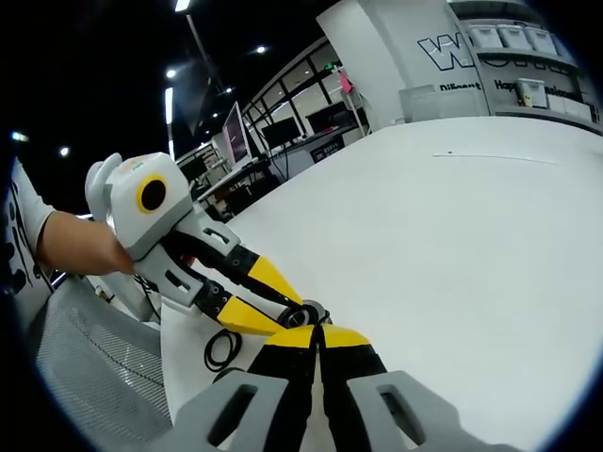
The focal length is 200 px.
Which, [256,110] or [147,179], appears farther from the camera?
[256,110]

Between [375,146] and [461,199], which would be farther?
[375,146]

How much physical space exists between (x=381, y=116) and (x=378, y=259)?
2.475m

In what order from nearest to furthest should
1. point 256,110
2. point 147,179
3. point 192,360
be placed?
point 147,179 < point 192,360 < point 256,110

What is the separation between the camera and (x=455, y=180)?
227mm

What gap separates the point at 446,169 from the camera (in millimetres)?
266

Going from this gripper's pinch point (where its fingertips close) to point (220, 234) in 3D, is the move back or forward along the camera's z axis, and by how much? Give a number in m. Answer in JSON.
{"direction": "forward", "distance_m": 0.031}

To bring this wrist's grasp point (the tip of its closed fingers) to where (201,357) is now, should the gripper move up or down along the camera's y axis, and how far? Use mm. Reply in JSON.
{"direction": "down", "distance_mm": 69}

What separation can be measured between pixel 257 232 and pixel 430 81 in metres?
2.385

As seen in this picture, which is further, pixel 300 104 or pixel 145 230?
pixel 300 104

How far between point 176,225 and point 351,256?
171mm

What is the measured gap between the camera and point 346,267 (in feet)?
0.622

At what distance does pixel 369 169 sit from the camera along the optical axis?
1.345ft

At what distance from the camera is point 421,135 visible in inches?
20.21

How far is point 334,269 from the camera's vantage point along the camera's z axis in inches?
7.66

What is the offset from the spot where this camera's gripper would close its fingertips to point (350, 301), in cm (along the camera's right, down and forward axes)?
(2.9, -0.5, 2.7)

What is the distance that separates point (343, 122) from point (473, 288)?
8.452 ft

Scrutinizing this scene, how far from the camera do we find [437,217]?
186 mm

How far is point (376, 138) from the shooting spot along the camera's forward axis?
69.9 centimetres

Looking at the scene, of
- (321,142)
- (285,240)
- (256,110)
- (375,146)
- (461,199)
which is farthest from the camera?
(256,110)

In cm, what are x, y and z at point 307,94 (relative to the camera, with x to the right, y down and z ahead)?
(-5.4, -272.5, 331.1)

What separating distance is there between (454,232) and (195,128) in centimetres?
104.8

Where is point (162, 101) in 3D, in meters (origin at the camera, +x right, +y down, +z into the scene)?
(-2.250, -1.984, 1.910)

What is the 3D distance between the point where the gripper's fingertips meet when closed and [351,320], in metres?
0.029

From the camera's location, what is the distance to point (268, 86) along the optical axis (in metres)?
3.480

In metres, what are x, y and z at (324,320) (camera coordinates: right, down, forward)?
(0.010, 0.064, 0.132)

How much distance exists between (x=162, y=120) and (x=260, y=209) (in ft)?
12.928
